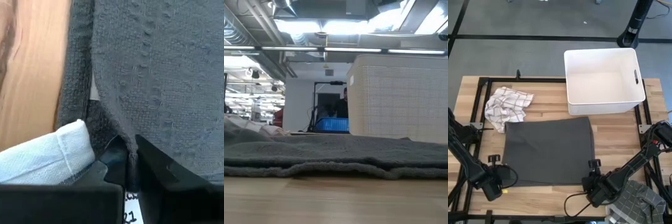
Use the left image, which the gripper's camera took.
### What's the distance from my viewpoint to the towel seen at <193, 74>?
0.131 m

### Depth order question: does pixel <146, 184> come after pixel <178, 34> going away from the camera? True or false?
false

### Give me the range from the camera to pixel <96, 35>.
0.111 m

